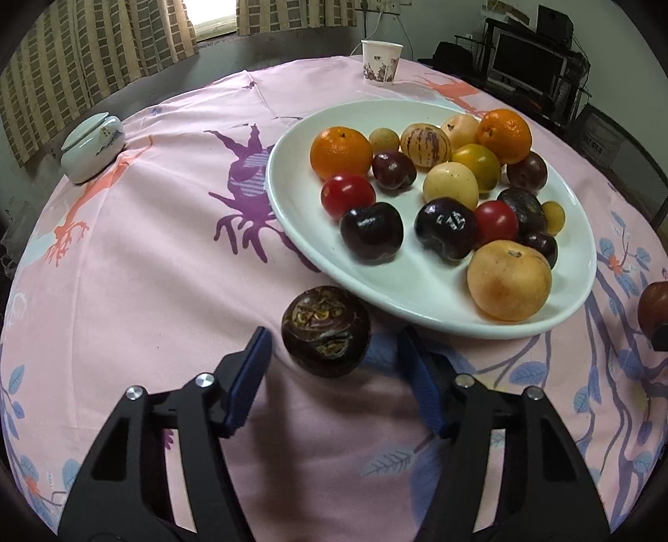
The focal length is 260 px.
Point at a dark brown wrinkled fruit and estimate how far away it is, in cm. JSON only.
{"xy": [326, 332], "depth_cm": 10.3}
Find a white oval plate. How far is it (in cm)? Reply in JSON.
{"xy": [292, 200], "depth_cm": 14.3}
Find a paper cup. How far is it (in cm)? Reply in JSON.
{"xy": [381, 63], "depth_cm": 31.9}
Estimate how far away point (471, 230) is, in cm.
12.4
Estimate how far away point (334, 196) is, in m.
0.140
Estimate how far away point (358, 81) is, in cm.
36.5
